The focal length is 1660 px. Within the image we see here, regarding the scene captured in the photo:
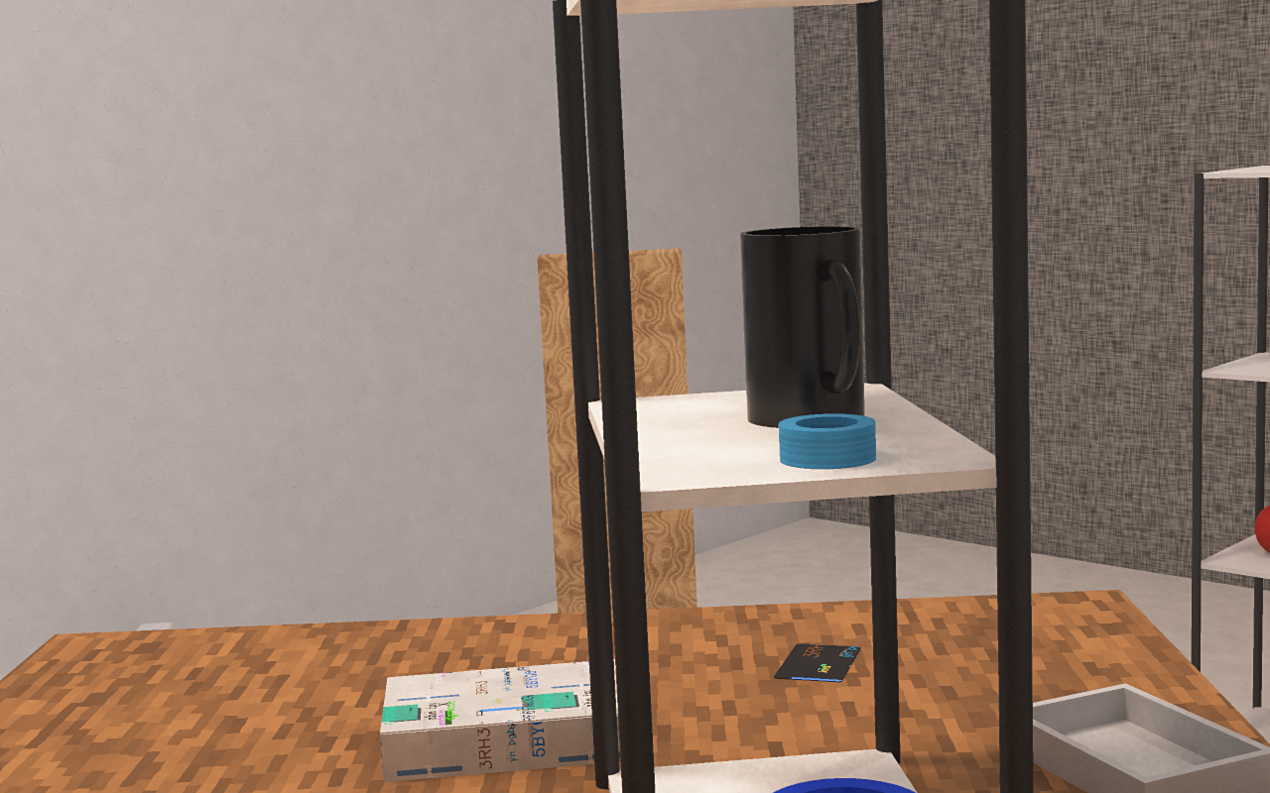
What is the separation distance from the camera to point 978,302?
4.917 metres

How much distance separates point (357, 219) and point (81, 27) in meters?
0.819

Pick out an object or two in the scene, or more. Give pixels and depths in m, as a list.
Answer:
- mug (802, 322): 0.920 m

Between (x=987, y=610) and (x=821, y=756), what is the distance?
0.386m

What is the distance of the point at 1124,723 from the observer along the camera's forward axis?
1158 millimetres

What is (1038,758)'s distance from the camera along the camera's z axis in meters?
1.098

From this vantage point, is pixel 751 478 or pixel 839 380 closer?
pixel 751 478

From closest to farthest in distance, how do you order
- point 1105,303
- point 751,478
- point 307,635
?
point 751,478 → point 307,635 → point 1105,303

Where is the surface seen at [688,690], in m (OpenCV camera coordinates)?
(0.041, 0.226, 1.277)

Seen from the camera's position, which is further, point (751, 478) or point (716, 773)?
point (716, 773)

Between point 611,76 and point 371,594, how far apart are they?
3.565 m

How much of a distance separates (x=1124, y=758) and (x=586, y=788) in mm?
355

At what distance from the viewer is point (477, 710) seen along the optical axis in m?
1.155

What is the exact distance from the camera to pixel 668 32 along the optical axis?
482.0 centimetres

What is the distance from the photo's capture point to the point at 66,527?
3.582 m

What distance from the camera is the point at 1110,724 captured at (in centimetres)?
115.7

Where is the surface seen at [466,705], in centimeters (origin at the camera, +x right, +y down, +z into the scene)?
(-11.8, 21.7, 116.6)

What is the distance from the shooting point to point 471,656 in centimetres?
138.5
